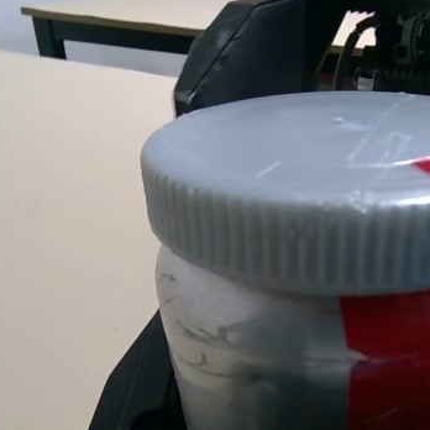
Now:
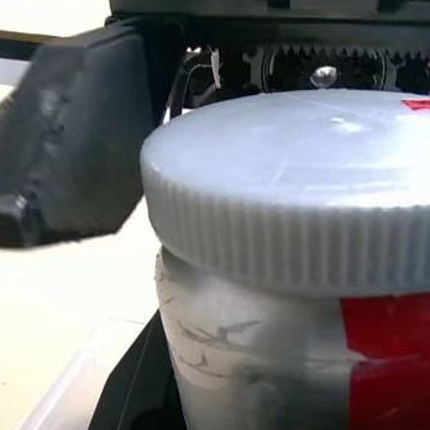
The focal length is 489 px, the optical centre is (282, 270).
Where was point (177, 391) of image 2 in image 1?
on the gripper
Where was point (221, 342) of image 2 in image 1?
moved
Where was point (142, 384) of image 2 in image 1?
on the gripper
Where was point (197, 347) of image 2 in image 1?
on the gripper
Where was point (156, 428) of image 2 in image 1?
on the gripper
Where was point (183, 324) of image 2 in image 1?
on the gripper
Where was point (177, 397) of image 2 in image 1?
on the gripper
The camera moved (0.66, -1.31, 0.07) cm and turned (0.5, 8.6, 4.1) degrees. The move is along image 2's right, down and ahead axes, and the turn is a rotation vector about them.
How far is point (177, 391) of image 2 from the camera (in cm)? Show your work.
In image 1: it moves with the camera, so can't triangulate
Depth ≈ 8.5 cm
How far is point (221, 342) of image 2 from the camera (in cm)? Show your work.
In image 1: it moved, so can't triangulate
Depth ≈ 6.7 cm
